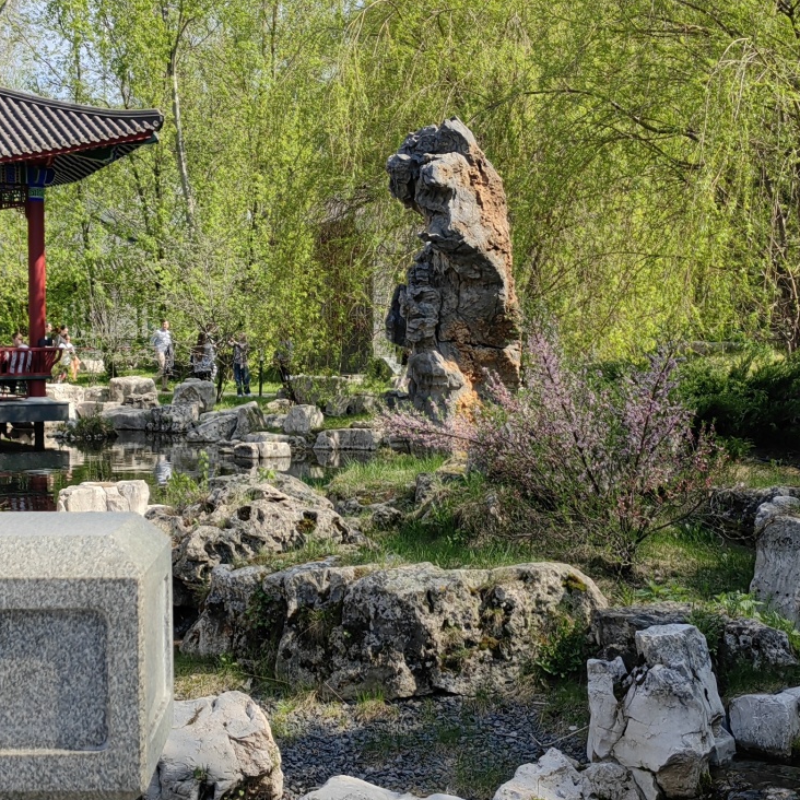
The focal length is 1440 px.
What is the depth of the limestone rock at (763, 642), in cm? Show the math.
Edge pixels: (716, 648), (797, 653)
Actual size: about 32.8 cm
Apparent size = sqrt((797 - 716)^2 + (653 - 648)^2) = 81 px
Depth = focal length * actual size / apparent size = 1440 * 32.8 / 81 = 583.1 cm
